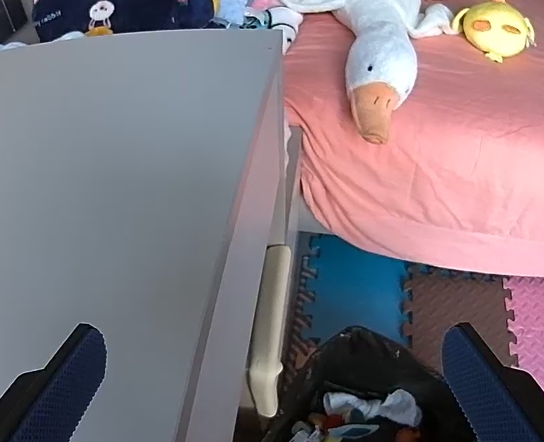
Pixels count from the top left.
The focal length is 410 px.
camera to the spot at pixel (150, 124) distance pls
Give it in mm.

263 millimeters or so.

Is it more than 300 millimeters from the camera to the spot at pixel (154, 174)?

no

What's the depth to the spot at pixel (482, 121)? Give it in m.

The camera is 0.711 meters from the spot at pixel (482, 121).

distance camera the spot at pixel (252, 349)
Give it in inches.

It's 19.1 inches away.

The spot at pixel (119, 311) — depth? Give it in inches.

Around 7.0 inches.

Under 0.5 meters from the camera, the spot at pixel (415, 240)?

no

